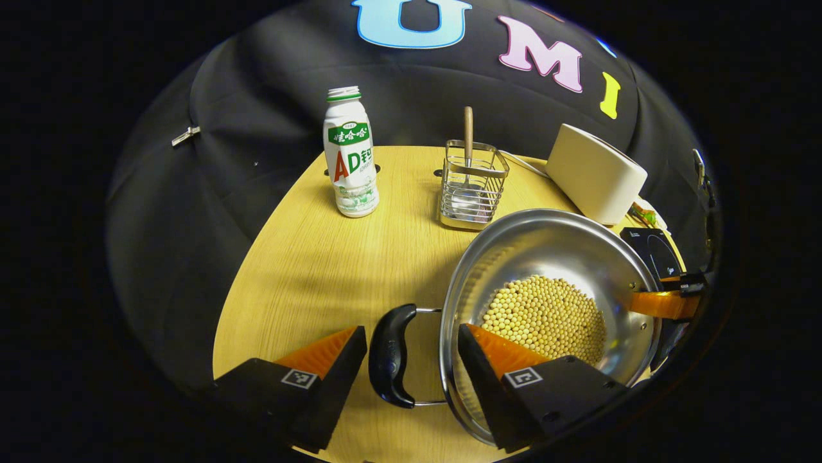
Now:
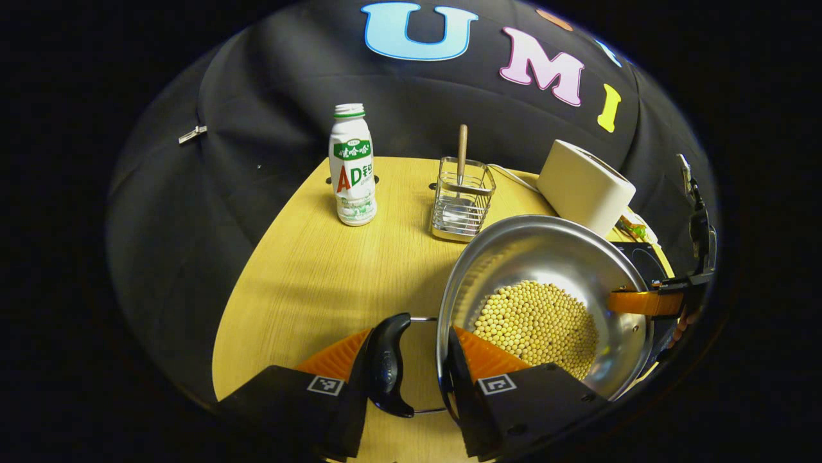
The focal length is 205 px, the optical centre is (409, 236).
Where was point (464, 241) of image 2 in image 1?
[475, 229]
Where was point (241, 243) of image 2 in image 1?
[243, 242]
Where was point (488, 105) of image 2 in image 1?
[489, 90]
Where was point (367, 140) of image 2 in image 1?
[365, 123]
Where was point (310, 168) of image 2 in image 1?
[307, 161]
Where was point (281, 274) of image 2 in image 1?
[278, 272]
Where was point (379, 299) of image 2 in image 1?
[385, 293]
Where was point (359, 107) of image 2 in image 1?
[355, 89]
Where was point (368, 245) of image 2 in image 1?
[372, 237]
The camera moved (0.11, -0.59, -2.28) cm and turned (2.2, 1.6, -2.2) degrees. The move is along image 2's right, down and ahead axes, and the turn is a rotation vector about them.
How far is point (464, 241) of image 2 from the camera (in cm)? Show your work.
In image 1: (475, 229)
Lens distortion: small
Without the rotation = (475, 229) rotated by (-2.2, -1.6, 2.2) degrees = (469, 239)
Shift in x = 469 - 464 = 5 px, too small to triangulate
Estimated depth ≈ 29.4 cm
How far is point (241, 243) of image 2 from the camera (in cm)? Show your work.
In image 1: (243, 242)
Lens distortion: too large to triangulate
Estimated depth ≈ 50.1 cm
